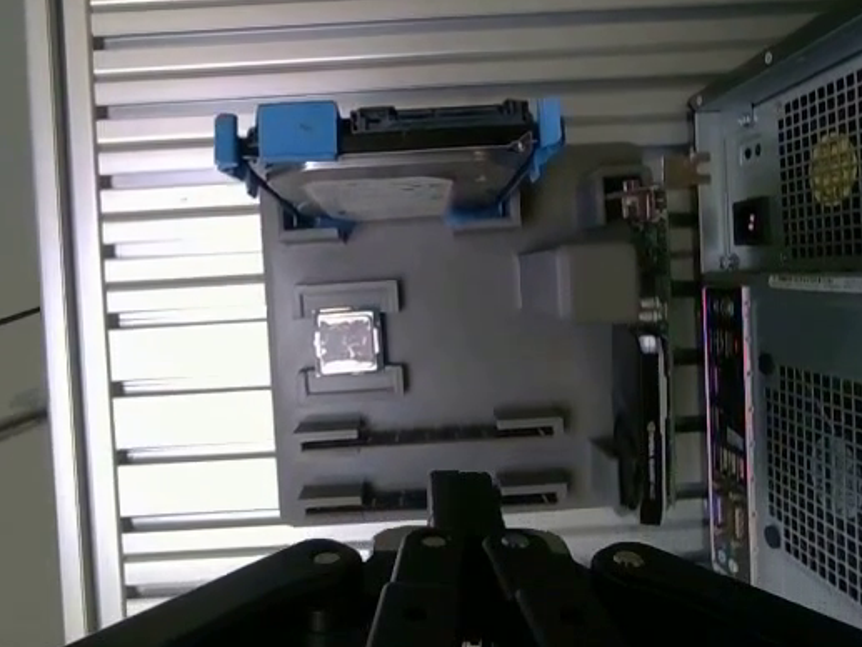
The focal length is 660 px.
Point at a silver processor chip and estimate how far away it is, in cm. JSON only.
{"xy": [344, 332], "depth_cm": 35.7}
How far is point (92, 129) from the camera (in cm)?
37.2
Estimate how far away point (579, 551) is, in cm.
37.9
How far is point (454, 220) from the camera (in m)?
0.36
